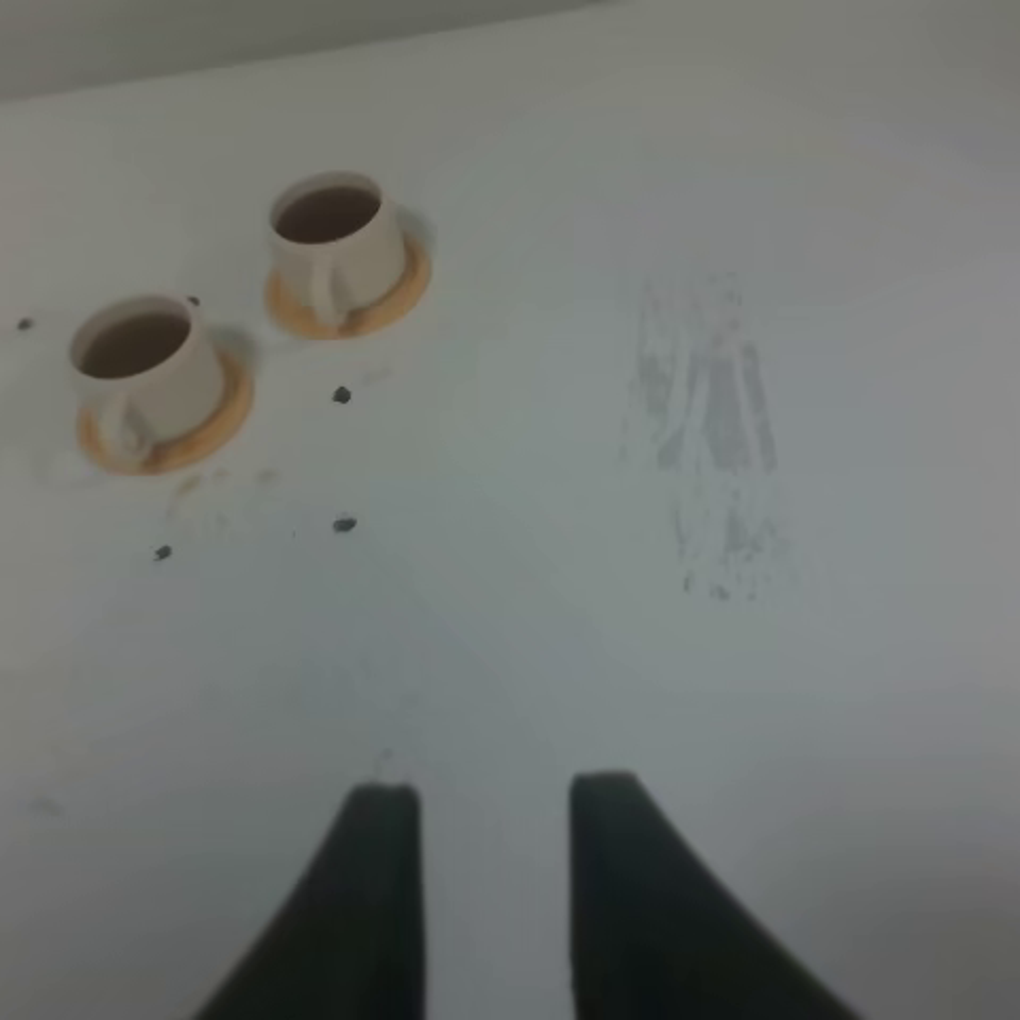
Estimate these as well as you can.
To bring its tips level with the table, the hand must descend 0.249 m.
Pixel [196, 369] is 0.030 m above the table.
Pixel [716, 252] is 0.000 m above the table.
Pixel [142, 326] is 0.036 m above the table.
